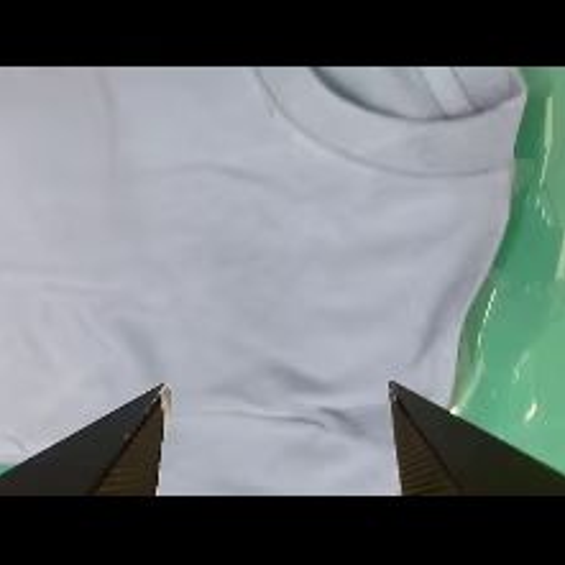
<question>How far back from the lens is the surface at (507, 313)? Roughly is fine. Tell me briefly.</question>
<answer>The depth is 0.27 m.</answer>
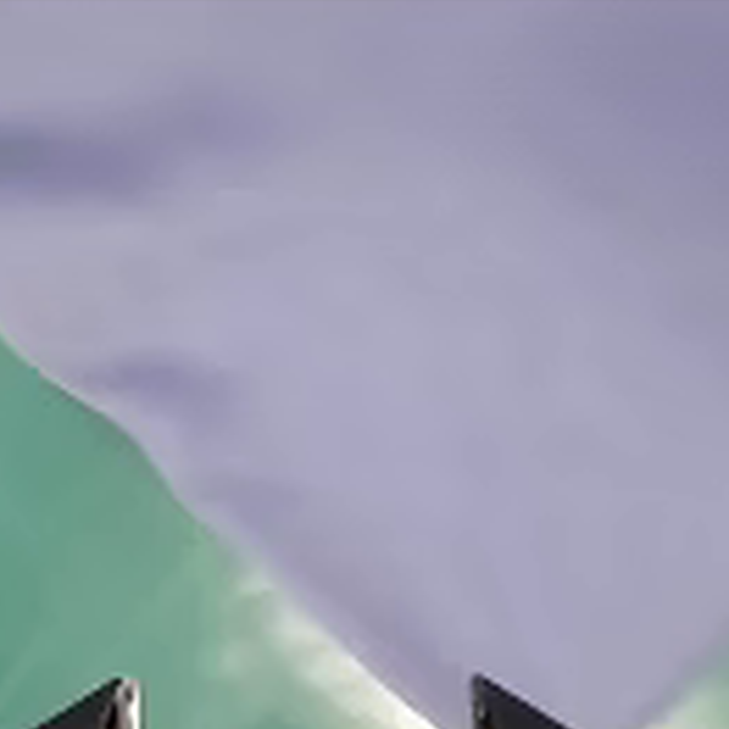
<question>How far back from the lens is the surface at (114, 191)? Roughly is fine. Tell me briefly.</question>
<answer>The depth is 0.38 m.</answer>
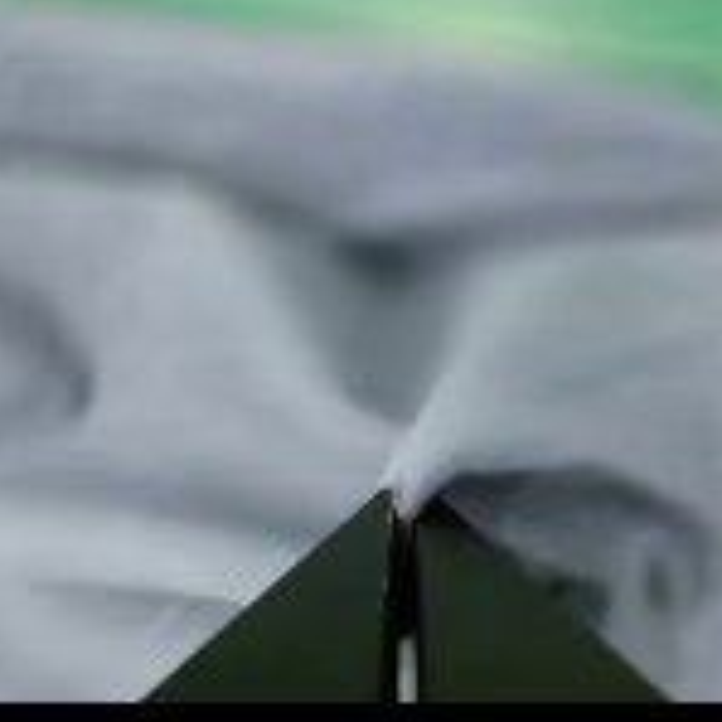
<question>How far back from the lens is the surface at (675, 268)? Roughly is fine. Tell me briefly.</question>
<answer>The depth is 0.21 m.</answer>
